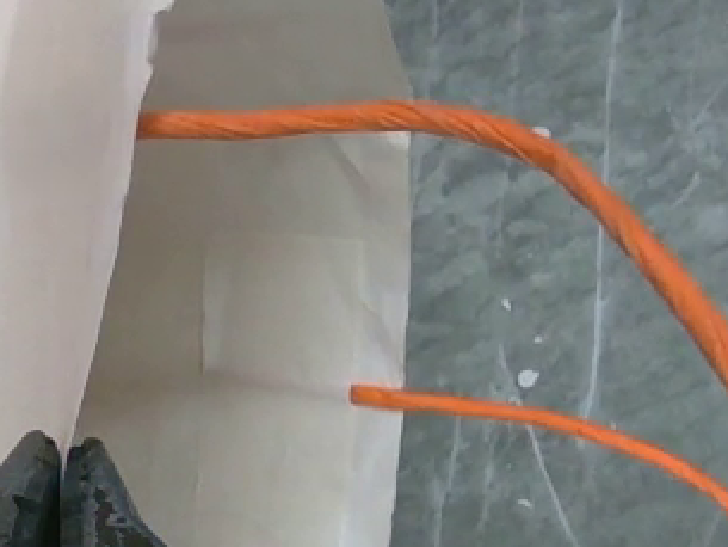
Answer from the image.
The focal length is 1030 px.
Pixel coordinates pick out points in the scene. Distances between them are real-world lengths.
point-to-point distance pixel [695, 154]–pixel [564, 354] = 0.10 m
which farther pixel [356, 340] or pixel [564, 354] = pixel [564, 354]
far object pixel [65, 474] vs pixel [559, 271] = pixel [559, 271]
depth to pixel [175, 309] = 0.28 m
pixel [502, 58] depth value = 0.43 m
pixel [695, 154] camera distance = 0.45 m
